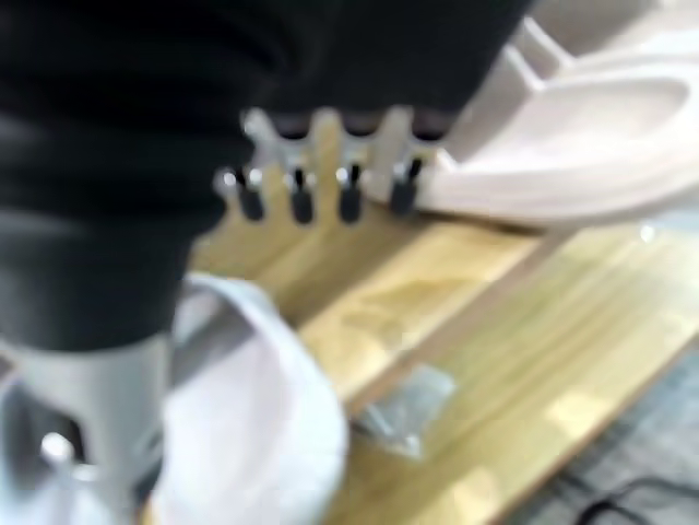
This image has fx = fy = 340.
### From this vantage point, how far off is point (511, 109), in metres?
It's about 0.21 m away.

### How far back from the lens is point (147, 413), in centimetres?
About 8 cm from the camera.

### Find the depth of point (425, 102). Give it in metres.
It's roughly 0.08 m from the lens.

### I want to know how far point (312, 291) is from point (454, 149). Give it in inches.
About 5 in.

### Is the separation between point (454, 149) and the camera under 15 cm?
No

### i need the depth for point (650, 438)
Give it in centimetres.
Its depth is about 32 cm.

